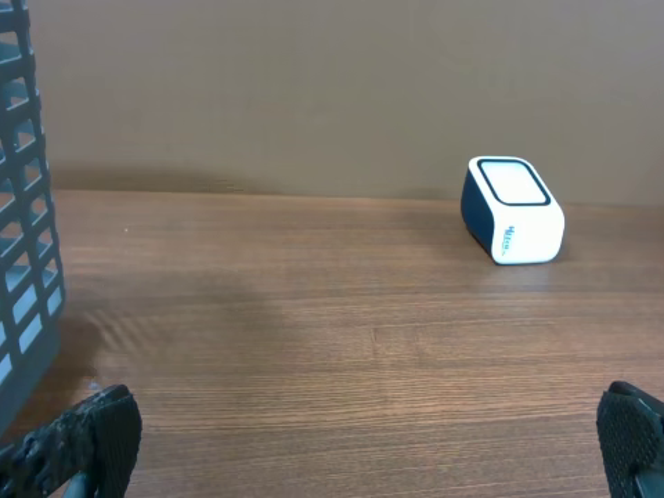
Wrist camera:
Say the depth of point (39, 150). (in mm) about 286 millimetres
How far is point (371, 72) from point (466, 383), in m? about 0.389 metres
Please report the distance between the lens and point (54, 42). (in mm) about 521 millimetres
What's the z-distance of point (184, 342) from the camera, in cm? about 36.4 centimetres
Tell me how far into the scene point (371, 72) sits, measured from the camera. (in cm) about 55.0 centimetres
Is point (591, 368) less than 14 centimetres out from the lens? no
